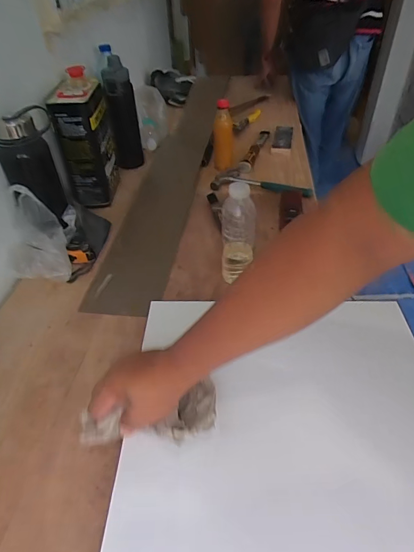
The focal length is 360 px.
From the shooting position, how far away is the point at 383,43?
1782 mm

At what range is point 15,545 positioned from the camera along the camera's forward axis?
374mm

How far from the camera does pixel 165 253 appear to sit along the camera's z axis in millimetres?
854

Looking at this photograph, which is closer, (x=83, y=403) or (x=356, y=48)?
(x=83, y=403)

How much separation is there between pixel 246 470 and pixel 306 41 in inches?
49.98

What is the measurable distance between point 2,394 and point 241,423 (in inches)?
13.62

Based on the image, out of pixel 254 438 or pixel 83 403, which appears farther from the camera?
pixel 83 403

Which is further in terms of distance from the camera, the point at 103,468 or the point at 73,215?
the point at 73,215

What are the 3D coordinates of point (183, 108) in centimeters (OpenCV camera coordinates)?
(-8.8, -62.1, 136.1)

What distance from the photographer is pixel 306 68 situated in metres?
1.232

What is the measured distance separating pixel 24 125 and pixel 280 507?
678 millimetres

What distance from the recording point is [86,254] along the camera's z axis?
28.58 inches

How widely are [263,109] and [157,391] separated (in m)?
1.253

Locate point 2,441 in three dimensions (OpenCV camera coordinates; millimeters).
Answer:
(-264, 213, 469)

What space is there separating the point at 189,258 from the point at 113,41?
40.80 inches

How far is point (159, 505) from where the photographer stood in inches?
15.51

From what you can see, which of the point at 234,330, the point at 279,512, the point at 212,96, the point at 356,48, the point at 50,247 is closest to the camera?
the point at 234,330

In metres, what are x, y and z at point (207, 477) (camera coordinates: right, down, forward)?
(0.000, 0.232, 0.415)

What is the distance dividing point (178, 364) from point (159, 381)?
2.7 cm

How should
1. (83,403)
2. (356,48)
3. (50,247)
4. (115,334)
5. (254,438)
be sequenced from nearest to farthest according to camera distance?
(254,438)
(83,403)
(115,334)
(50,247)
(356,48)

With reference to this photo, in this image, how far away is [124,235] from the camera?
0.839 metres

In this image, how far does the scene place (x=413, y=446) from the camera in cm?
44.3

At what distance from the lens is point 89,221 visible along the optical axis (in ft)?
2.581
